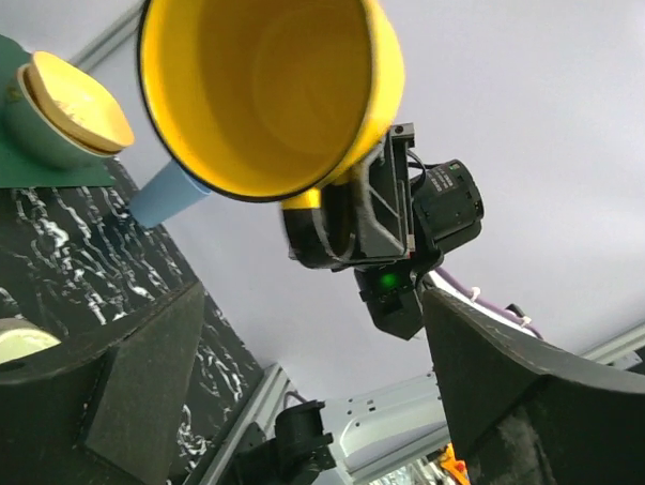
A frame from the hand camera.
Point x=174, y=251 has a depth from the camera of 77.6 centimeters.
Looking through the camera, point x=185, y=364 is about 12.7 centimeters away.
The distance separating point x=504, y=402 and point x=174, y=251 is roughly 75.8 centimeters.
